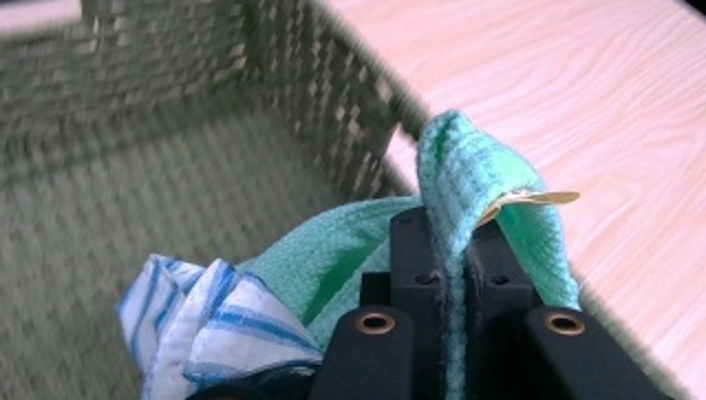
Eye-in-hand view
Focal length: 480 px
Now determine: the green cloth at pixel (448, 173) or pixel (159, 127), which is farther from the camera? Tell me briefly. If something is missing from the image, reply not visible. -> Probably pixel (159, 127).
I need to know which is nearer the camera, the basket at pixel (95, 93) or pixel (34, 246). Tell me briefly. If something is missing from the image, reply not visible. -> Pixel (34, 246) is closest.
